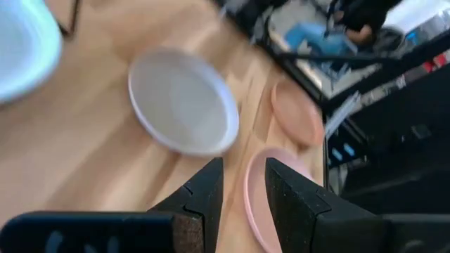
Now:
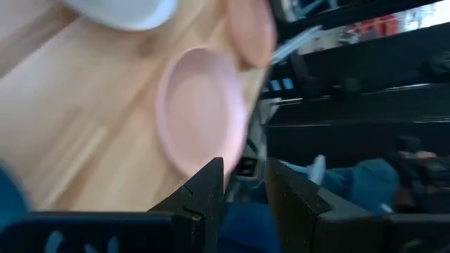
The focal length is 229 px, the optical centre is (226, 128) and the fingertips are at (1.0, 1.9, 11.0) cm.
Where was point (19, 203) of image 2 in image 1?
out of view
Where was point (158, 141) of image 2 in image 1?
[252, 233]
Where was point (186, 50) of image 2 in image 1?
[254, 154]
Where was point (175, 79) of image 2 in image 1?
[251, 180]
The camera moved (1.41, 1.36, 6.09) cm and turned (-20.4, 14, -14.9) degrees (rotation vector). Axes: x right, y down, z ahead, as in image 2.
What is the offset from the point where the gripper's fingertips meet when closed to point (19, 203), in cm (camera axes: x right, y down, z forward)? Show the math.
Match in image 1: out of view, so can't triangulate
Depth by eye: about 17.4 cm
Right of the camera: about -16.0 cm
Down from the camera: about 5.8 cm
From the fingertips = (right, down, depth) - fingertips = (-16.0, 5.8, 17.4) - (1.0, 1.9, 11.0) = (-17.0, 3.9, 6.4) cm
Between the fingers? no
